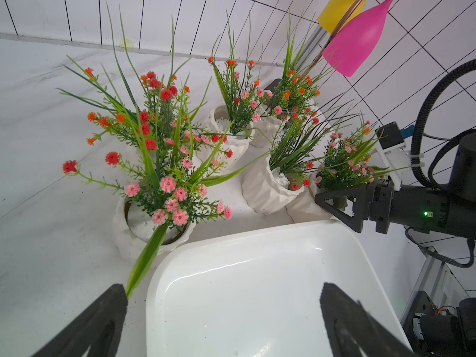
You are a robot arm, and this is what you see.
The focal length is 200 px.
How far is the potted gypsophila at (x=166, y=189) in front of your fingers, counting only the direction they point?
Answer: 5.9 cm
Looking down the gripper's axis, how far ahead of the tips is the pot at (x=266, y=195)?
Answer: 22.4 cm
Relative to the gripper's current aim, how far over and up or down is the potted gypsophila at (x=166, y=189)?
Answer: 3.6 cm left, 1.9 cm up
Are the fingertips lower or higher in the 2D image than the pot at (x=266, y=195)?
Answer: lower
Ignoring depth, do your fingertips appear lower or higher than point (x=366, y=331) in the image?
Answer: higher
